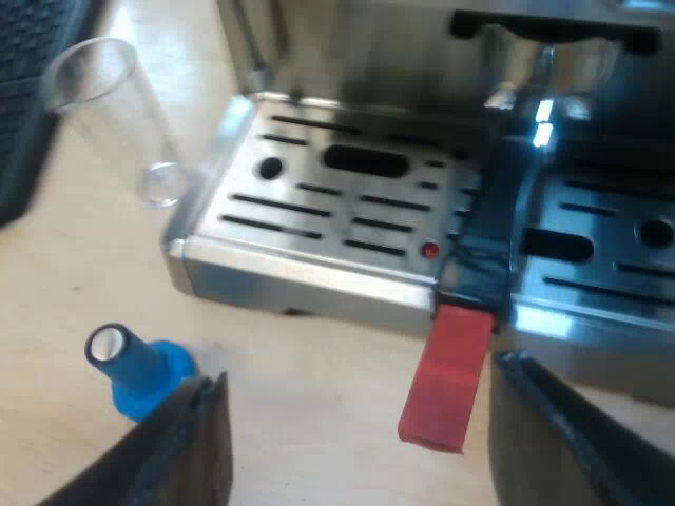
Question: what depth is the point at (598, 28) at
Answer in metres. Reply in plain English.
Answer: Estimated at 0.245 m.

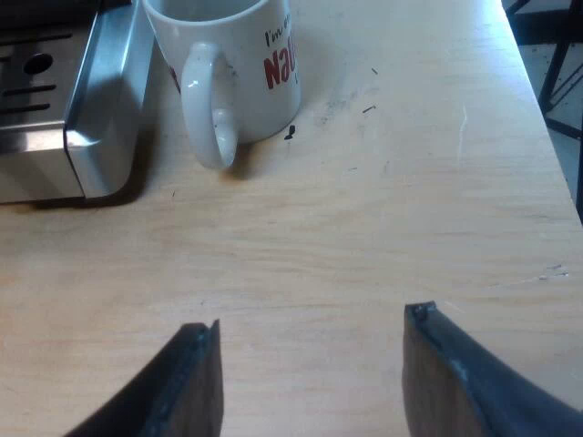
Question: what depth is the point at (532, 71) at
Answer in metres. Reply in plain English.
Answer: Estimated at 1.437 m.

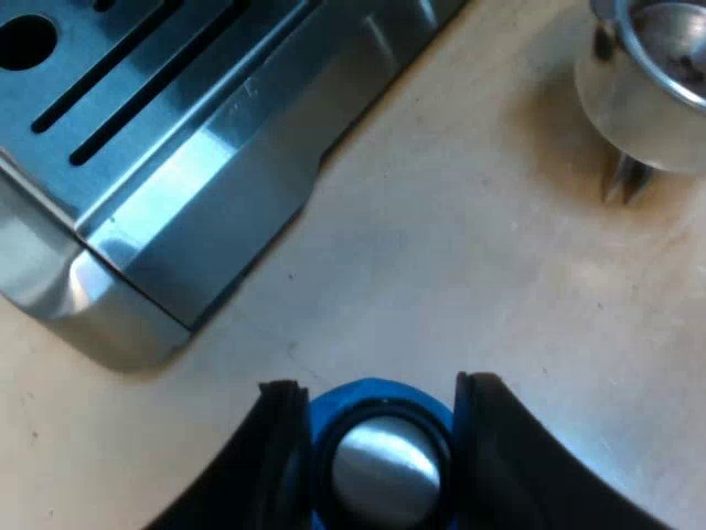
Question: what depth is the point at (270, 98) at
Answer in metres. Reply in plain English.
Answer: Estimated at 0.184 m.

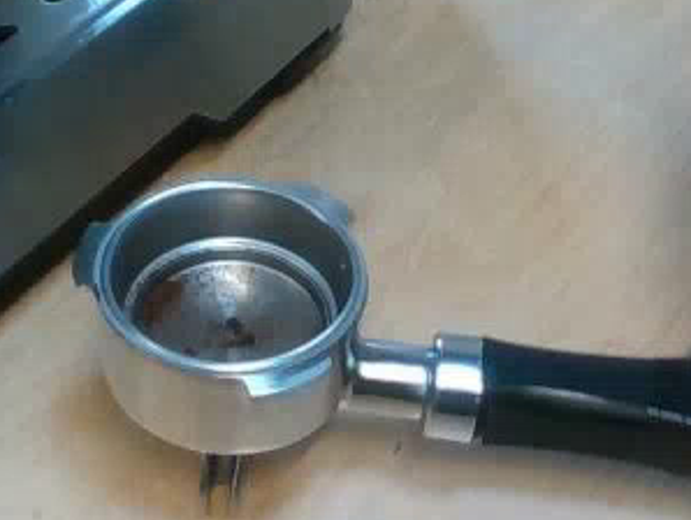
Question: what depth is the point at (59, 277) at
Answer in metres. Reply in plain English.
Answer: Estimated at 0.403 m.

